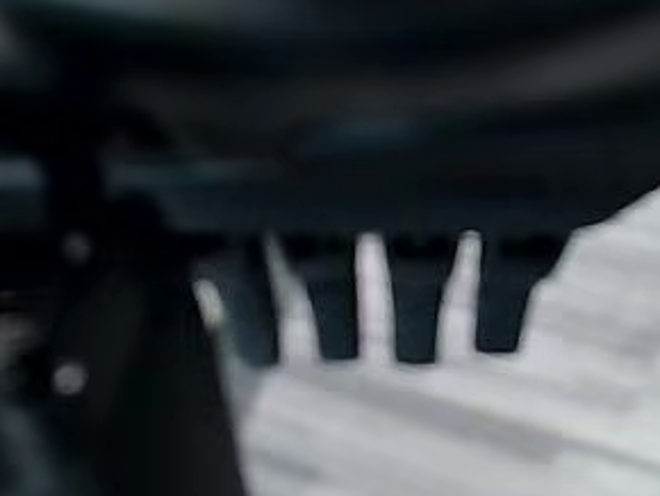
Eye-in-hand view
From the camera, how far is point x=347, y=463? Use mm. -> About 661 millimeters
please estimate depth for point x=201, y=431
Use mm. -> About 63 millimeters
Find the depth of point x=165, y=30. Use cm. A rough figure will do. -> About 5 centimeters
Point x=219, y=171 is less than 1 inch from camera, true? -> No
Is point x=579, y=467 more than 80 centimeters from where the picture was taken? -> No
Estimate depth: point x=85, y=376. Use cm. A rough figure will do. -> About 5 centimeters
